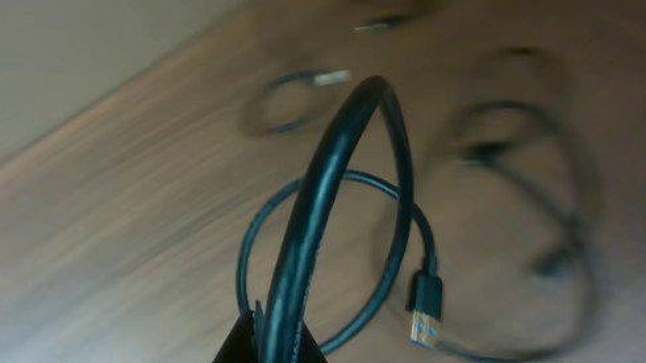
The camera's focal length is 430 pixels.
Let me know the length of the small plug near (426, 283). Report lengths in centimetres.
6.2 cm.
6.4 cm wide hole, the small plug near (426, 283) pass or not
Yes.
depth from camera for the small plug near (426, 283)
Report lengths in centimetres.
38.6 cm.
